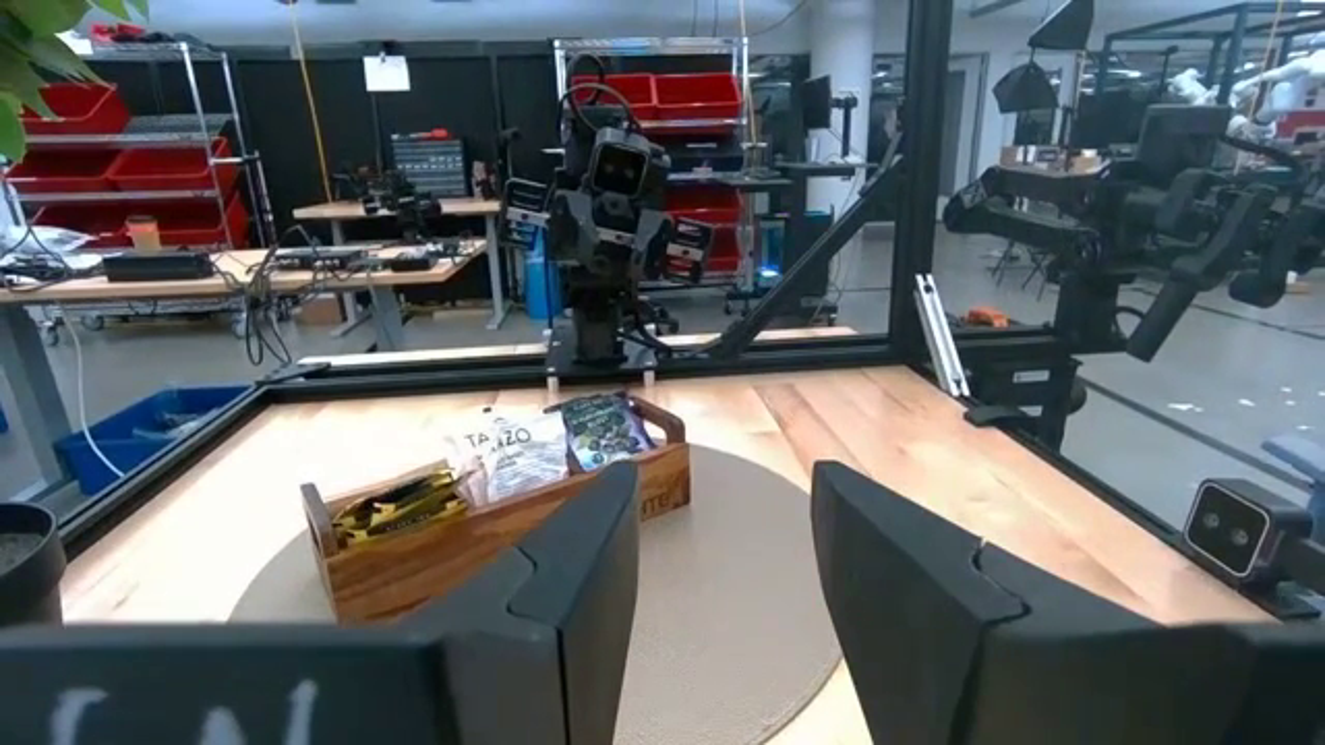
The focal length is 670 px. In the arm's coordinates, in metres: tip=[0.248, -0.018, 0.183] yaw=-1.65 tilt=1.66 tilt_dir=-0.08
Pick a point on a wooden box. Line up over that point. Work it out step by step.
Wooden box: at (384, 576)
Where the gripper would land: below the picture
Offset right in the picture ≈ -0.170 m
Offset up in the picture ≈ 0.223 m
Picture right, in the arm's axes = (cos(yaw), sin(yaw)) = (cos(-1.65), sin(-1.65)) = (-0.079, -0.997)
Picture up, in the arm's axes = (-sin(yaw), cos(yaw)) = (0.997, -0.079)
Move = offset right * picture right + offset up * picture up = -0.170 * (-0.079, -0.997) + 0.223 * (0.997, -0.079) = (0.236, 0.152) m
New position = tip + move = (0.248, -0.018) + (0.236, 0.152) = (0.484, 0.134) m
Distance to move = sqrt(0.236^2 + 0.152^2) = 0.281 m
Lined up already (within 0.02 m)? 0.281 >= 0.02, so no
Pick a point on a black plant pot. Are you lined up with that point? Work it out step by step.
Black plant pot: at (34, 549)
Where the gripper would land: below the picture
Offset right in the picture ≈ -0.282 m
Offset up in the picture ≈ 0.150 m
Picture right, in the arm's axes = (cos(yaw), sin(yaw)) = (cos(-1.65), sin(-1.65)) = (-0.079, -0.997)
Picture up, in the arm's axes = (-sin(yaw), cos(yaw)) = (0.997, -0.079)
Move = offset right * picture right + offset up * picture up = -0.282 * (-0.079, -0.997) + 0.150 * (0.997, -0.079) = (0.172, 0.269) m
New position = tip + move = (0.248, -0.018) + (0.172, 0.269) = (0.420, 0.251) m
Distance to move = sqrt(0.172^2 + 0.269^2) = 0.319 m
Lined up (within 0.02 m)? 0.319 >= 0.02, so no
